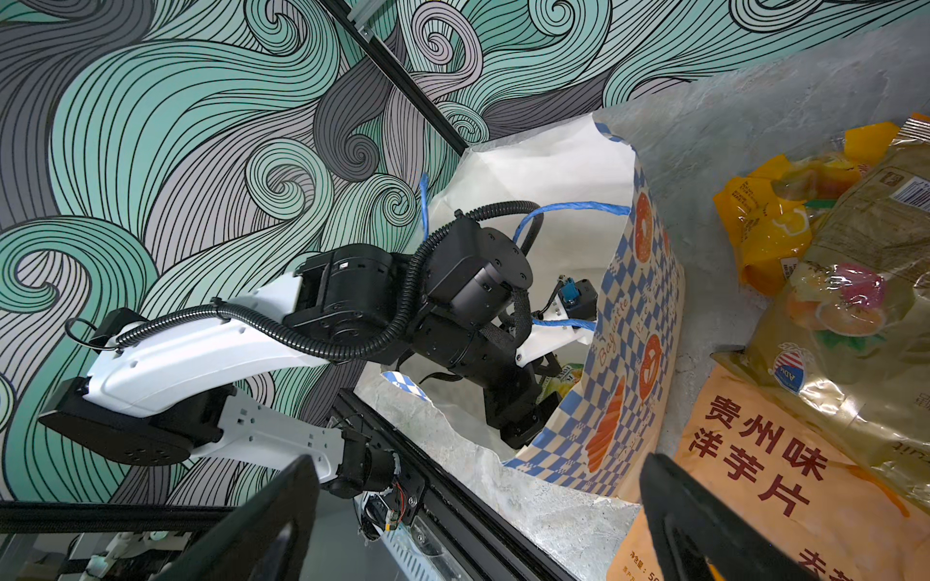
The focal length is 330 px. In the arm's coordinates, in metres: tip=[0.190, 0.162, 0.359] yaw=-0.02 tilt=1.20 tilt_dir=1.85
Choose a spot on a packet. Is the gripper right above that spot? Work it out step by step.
Packet: at (834, 356)
Where the gripper would land: (691, 517)
Gap right in the image: about 0.148 m
Gap up in the image: about 0.093 m
Image right, in the arm's axes = (cos(yaw), sin(yaw)) = (cos(-0.02), sin(-0.02)) = (1.000, -0.020)
Image up, in the arm's axes = (-sin(yaw), cos(yaw)) = (0.020, 1.000)
Move = gap right * image right + gap up * image up = 0.148 * (1.000, -0.020) + 0.093 * (0.020, 1.000) = (0.150, 0.090) m
New position = tip + move = (0.190, 0.162) + (0.150, 0.090) = (0.340, 0.252) m
Length of the move = sqrt(0.150^2 + 0.090^2) = 0.175 m
Lined up (within 0.02 m)? 0.175 >= 0.02, so no
